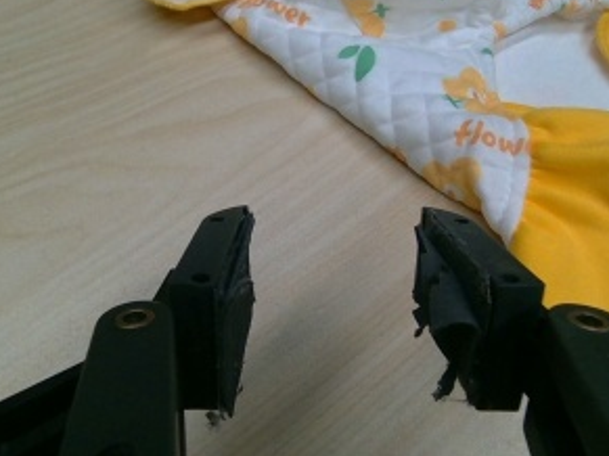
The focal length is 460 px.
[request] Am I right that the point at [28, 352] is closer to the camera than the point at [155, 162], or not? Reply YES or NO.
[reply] YES
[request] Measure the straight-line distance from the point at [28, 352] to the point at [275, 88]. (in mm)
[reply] 120
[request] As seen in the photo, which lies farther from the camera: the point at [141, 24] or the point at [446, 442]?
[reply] point at [141, 24]
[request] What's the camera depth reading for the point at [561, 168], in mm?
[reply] 144
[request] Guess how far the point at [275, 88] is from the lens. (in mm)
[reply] 174
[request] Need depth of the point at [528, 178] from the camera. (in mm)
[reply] 145
